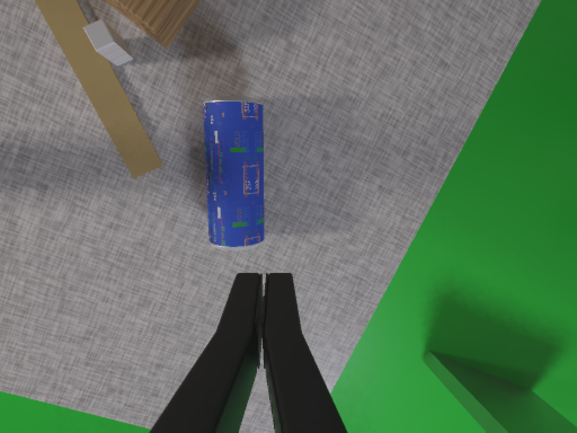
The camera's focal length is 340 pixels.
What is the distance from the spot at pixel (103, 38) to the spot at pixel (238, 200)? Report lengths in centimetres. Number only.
15.8

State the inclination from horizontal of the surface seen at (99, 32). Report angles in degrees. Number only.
1

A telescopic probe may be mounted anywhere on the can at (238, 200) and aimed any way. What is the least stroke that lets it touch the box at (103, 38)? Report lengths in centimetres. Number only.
7.3

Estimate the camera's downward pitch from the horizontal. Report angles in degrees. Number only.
75

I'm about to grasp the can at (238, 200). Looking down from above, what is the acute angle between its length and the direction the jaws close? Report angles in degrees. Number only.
89

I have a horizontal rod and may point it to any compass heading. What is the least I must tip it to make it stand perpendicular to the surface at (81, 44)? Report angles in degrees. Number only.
90

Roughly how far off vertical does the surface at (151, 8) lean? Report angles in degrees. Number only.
90

